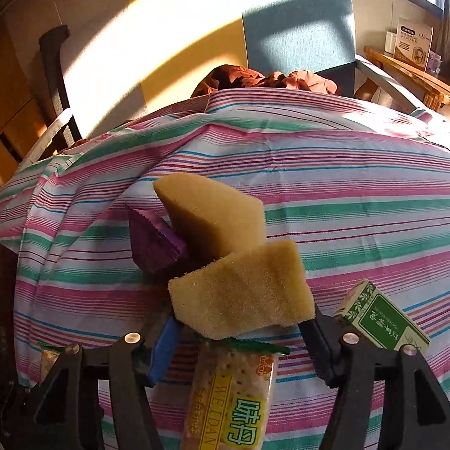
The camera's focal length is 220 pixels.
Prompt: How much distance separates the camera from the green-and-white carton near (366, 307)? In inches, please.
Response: 4.3 inches or so.

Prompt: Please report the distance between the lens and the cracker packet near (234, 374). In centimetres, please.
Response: 10.9 centimetres or so.

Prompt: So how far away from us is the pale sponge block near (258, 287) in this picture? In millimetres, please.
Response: I'd say 94 millimetres.

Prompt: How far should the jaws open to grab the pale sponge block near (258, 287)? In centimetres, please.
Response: My estimate is 3.6 centimetres.

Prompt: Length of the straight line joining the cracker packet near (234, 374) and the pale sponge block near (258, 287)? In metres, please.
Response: Straight line: 0.061 metres.

